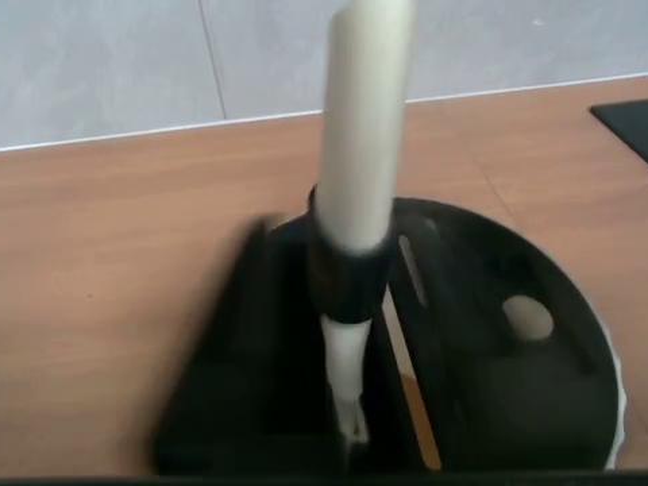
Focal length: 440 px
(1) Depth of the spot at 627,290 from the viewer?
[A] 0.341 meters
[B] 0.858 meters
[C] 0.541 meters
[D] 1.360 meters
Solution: [A]
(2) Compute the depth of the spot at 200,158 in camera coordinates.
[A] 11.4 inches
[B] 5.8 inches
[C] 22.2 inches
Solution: [C]
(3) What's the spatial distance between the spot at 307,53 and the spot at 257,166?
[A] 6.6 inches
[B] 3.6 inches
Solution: [A]
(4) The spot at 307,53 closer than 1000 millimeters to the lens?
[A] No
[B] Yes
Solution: [B]
